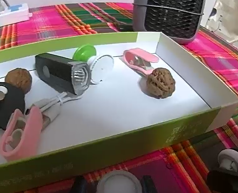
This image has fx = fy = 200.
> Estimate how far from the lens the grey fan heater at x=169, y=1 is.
271mm.
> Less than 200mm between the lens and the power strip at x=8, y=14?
No.
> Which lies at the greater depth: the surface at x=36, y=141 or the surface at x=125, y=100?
The surface at x=125, y=100.
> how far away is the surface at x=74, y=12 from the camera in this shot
413mm.
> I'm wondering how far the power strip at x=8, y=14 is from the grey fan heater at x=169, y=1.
304mm.
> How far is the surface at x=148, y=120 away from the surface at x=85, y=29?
223mm.
